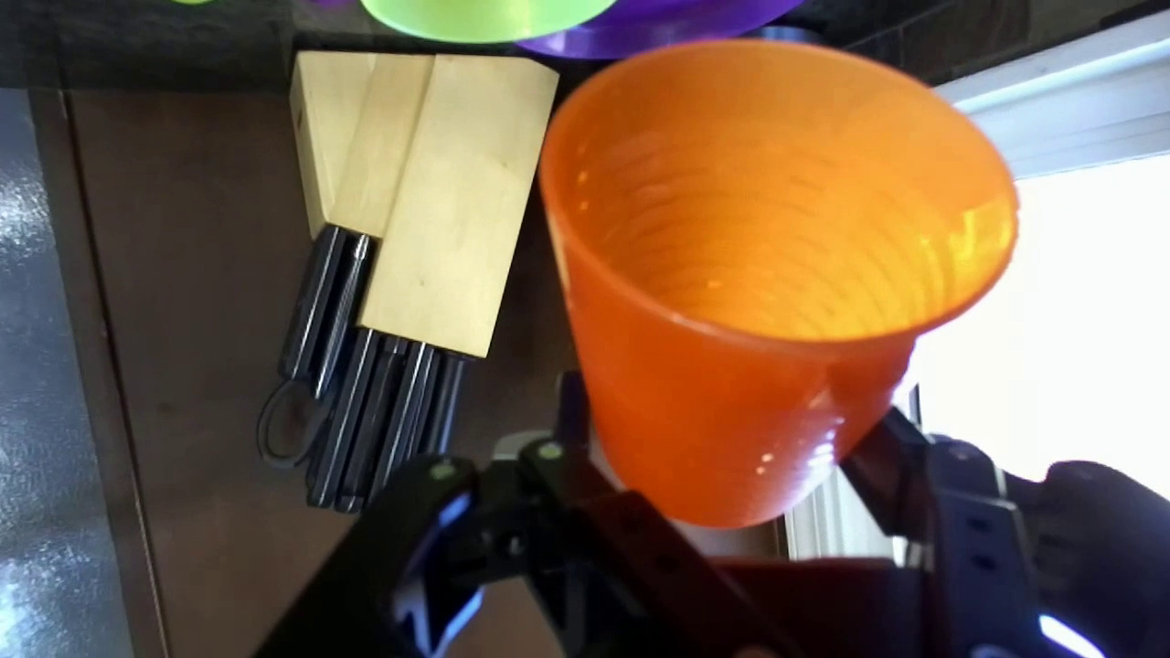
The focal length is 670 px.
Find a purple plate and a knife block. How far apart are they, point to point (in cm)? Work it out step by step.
Purple plate: at (619, 42), depth ≈ 44.3 cm
Knife block: at (420, 124), depth ≈ 45.9 cm
Gap in the image plane ≈ 14.4 cm
Depth gap = 45.9 - 44.3 = 1.6 cm
Total distance = √(gap in the image plane² + depth gap²) = √(14.4² + 1.6²) = 14.5 cm
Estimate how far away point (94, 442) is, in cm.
47.8
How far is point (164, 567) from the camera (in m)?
0.495
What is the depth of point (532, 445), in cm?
12.3
